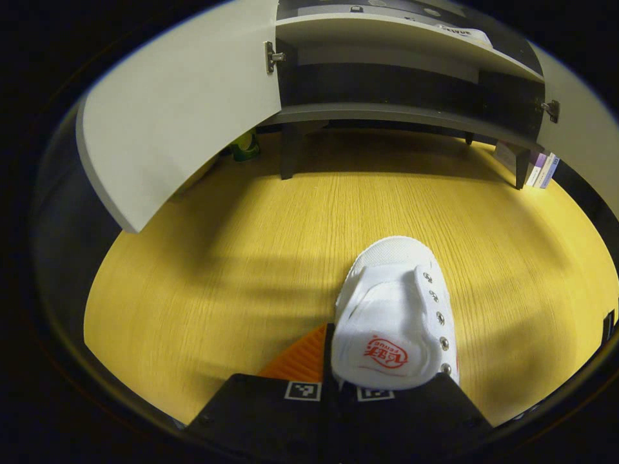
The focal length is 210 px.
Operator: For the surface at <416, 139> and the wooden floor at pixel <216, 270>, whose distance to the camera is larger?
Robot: the surface at <416, 139>
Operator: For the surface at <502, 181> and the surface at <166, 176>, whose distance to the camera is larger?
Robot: the surface at <502, 181>
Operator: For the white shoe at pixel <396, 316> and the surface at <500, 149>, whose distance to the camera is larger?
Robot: the surface at <500, 149>
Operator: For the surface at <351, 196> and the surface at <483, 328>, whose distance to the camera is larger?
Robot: the surface at <351, 196>
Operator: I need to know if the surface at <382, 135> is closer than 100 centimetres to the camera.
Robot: yes
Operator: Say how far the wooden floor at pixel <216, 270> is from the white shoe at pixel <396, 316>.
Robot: 19.5 centimetres
